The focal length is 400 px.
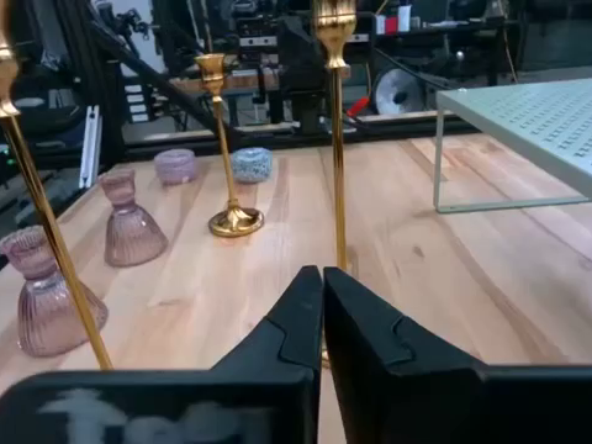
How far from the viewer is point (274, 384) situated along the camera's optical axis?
3.5 centimetres

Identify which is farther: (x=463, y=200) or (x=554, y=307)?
(x=463, y=200)

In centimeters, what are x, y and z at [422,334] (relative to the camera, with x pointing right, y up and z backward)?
(2.2, -1.9, -6.9)

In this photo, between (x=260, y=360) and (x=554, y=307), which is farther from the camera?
(x=554, y=307)

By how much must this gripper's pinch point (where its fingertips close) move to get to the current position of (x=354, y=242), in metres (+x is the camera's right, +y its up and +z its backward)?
(0.053, -0.003, -0.318)

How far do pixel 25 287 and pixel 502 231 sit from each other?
17.65 inches

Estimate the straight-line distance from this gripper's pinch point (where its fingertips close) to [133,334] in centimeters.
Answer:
27.0

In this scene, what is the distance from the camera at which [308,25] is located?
20.52 inches

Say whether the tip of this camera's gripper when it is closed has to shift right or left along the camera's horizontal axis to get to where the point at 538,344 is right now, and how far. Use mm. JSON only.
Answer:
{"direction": "right", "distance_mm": 164}

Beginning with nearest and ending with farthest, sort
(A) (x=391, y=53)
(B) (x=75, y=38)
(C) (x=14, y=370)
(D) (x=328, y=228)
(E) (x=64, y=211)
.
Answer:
1. (C) (x=14, y=370)
2. (D) (x=328, y=228)
3. (E) (x=64, y=211)
4. (B) (x=75, y=38)
5. (A) (x=391, y=53)

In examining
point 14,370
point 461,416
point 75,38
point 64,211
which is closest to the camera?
point 461,416

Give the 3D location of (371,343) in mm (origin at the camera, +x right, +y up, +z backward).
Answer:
(13, -20, -67)

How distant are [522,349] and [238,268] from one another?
0.823 feet

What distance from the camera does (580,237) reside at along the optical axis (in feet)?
1.32

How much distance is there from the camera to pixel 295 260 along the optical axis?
0.41 metres

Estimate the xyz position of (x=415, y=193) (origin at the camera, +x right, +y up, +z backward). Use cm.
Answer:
(15.5, 3.8, -52.4)

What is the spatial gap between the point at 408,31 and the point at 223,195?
4018 millimetres

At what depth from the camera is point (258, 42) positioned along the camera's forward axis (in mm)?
527

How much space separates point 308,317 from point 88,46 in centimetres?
72.5

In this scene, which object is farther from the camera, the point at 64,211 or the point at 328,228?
the point at 64,211

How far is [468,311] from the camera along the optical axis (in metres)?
0.32

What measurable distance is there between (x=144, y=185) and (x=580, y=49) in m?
5.79

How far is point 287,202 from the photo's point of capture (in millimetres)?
527

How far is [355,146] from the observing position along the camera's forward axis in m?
0.71

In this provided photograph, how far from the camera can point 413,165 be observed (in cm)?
60.9

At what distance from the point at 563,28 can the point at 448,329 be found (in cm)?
578.5

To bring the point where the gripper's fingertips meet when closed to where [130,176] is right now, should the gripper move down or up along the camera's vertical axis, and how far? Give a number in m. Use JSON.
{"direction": "up", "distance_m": 0.064}
